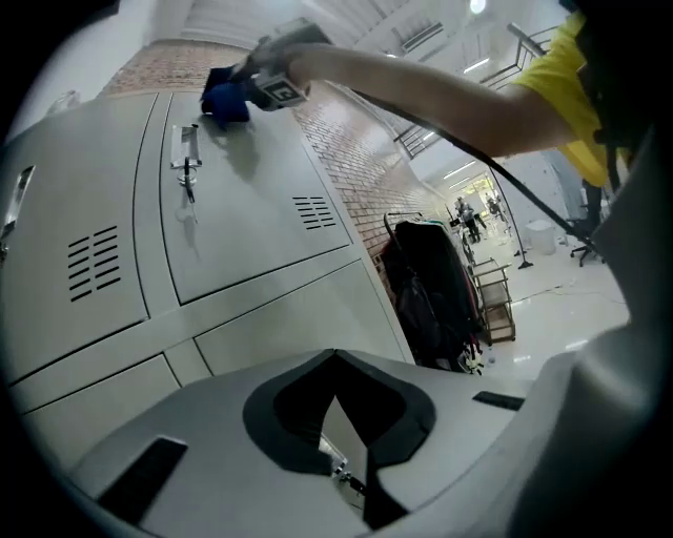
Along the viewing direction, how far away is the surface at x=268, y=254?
Roughly 18.0 cm.

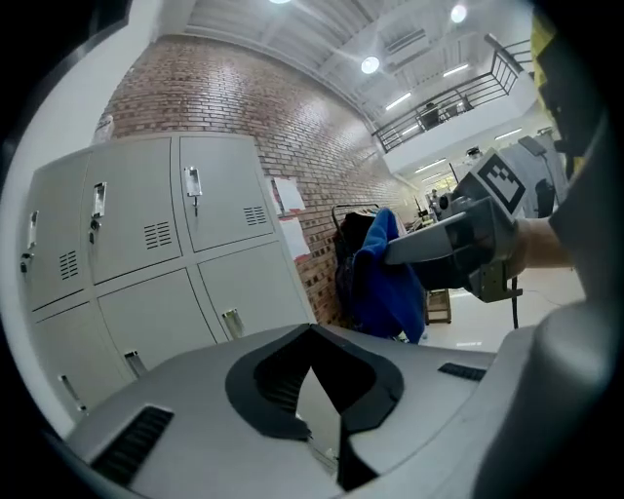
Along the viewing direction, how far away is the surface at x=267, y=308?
Roughly 42.4 cm.

